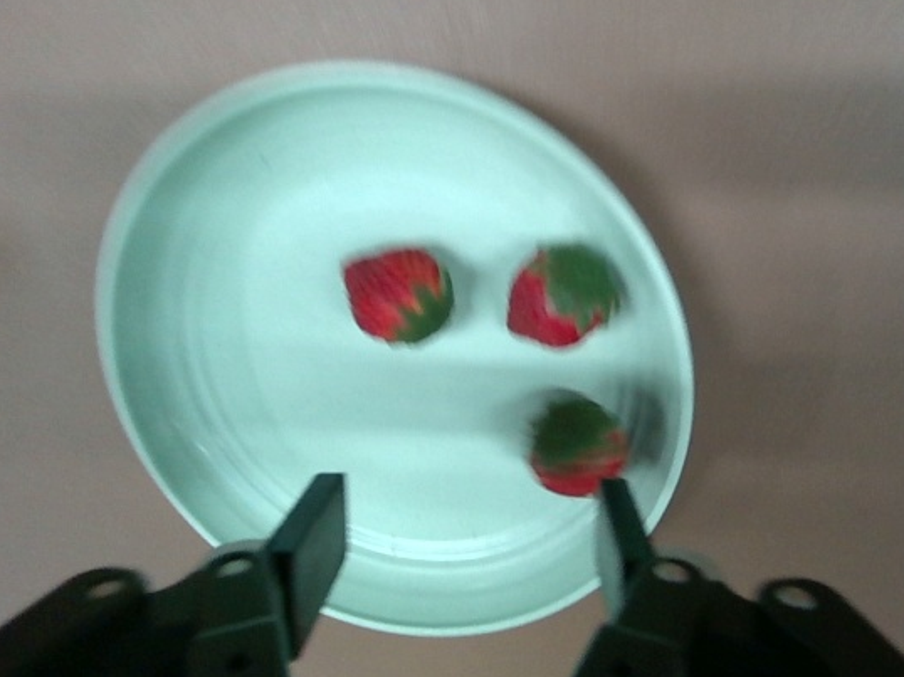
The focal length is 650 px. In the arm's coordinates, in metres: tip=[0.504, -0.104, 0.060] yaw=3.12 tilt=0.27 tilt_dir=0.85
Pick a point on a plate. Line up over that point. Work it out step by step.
Plate: at (222, 430)
Going straight down, the gripper lands at: (514, 406)
Offset right in the image ≈ -0.114 m
Offset up in the image ≈ -0.016 m
Image right, in the arm's axes = (cos(yaw), sin(yaw)) = (cos(3.12), sin(3.12)) = (-1.000, 0.022)
Image up, in the arm's axes = (-sin(yaw), cos(yaw)) = (-0.022, -1.000)
Move = offset right × image right + offset up × image up = -0.114 × (-1.000, 0.022) + (-0.016) × (-0.022, -1.000) = (0.114, 0.013) m
Goal = tip + move = (0.504, -0.104) + (0.114, 0.013) = (0.618, -0.091) m
Distance to move = √(0.114² + 0.013²) = 0.115 m
Lined up already (within 0.02 m)? 0.115 ≥ 0.02, so no
